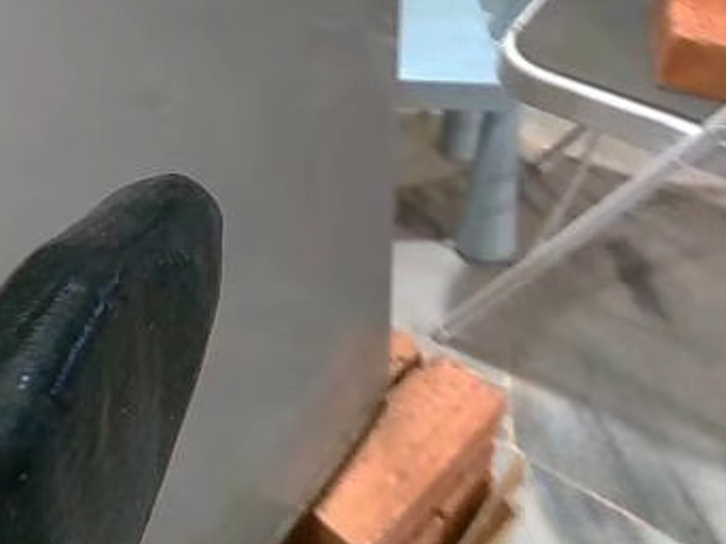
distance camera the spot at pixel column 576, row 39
35.1 inches.
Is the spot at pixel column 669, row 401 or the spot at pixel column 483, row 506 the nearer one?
That would be the spot at pixel column 483, row 506.
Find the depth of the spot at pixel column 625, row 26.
35.9 inches or so.
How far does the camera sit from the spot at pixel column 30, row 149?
Close to 13.0 inches.
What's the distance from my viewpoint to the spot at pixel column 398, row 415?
Estimated at 32.2 inches.
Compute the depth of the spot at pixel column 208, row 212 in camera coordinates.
It's 4.0 inches away.
